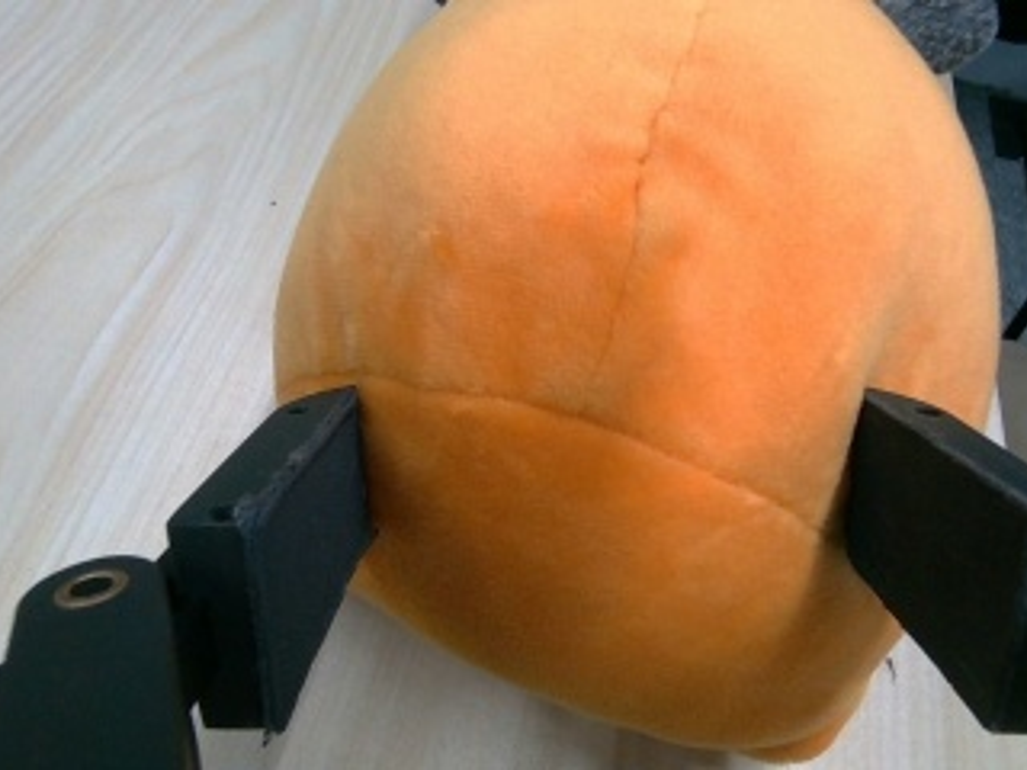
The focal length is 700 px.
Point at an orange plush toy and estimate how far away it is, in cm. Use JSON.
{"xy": [646, 242], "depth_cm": 7.6}
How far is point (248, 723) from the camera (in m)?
0.065
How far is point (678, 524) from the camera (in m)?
0.077
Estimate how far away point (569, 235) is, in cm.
7.7
